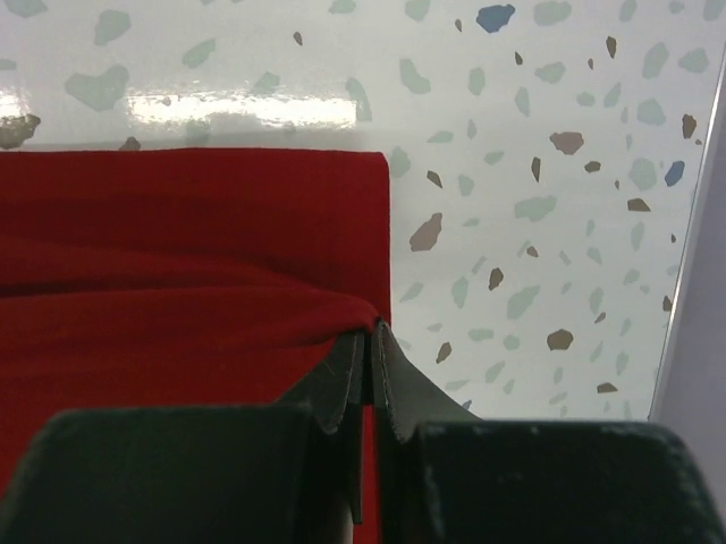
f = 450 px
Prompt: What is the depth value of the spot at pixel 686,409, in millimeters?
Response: About 325 mm.

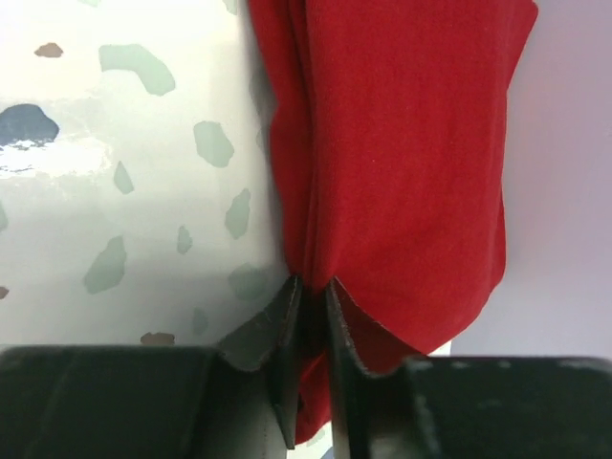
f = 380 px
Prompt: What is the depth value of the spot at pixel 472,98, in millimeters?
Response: About 189 mm.

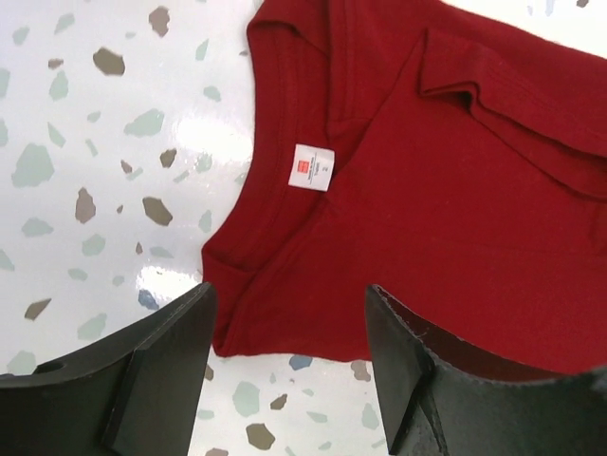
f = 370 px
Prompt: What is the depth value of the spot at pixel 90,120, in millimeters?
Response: About 218 mm.

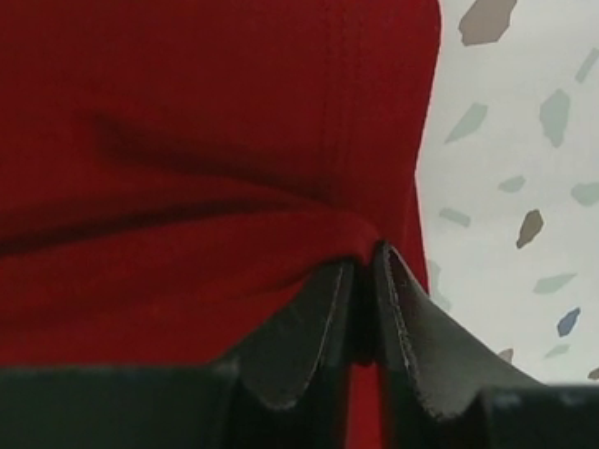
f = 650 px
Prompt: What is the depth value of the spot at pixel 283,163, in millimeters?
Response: About 158 mm.

